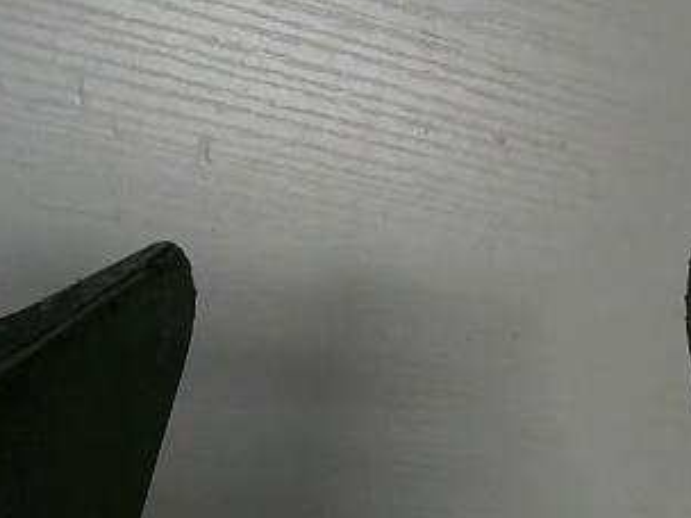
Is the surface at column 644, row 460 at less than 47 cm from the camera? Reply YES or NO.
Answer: YES
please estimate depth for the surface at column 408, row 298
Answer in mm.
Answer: Depth: 242 mm.
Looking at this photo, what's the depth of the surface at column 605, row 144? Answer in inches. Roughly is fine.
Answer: It's about 10 in away.
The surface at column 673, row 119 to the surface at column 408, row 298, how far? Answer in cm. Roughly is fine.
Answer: It's about 10 cm.
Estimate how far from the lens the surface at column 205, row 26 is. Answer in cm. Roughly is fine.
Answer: 23 cm, roughly.
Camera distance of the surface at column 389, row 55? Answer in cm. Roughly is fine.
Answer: Depth: 23 cm.
